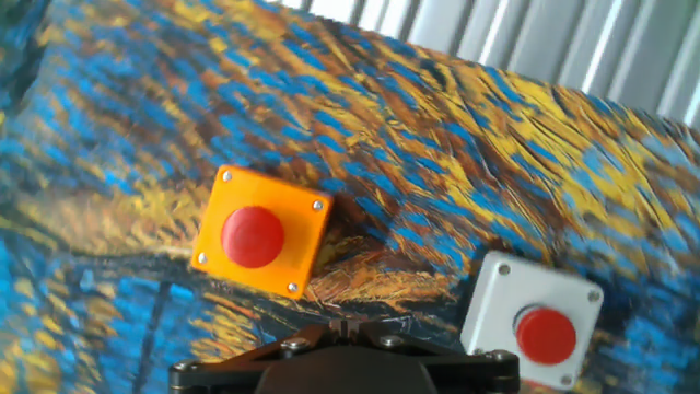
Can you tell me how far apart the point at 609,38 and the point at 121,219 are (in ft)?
1.335

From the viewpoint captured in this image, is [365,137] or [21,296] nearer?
[365,137]

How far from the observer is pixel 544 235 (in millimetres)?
387

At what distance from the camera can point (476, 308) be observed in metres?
0.364

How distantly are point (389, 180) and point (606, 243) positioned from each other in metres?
0.174

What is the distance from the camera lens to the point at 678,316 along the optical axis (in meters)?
0.387

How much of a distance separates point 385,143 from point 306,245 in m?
0.105

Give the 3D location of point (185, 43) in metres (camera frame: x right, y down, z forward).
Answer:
(-0.132, -0.117, 0.389)

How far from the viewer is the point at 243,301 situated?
1.340 ft

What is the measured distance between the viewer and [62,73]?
0.398 metres

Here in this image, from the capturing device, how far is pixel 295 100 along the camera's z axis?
388 mm

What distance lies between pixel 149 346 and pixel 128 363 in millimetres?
25

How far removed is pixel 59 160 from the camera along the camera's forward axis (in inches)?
15.98

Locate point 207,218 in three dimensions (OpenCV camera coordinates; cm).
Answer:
(-10.2, 1.8, 34.7)

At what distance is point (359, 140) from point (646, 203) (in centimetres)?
22.5

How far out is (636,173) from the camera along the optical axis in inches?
14.89

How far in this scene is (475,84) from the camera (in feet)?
1.244

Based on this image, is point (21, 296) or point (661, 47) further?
point (21, 296)

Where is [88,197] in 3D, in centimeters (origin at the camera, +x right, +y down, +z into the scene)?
(-21.8, 0.4, 40.8)

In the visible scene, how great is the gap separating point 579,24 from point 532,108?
0.230ft
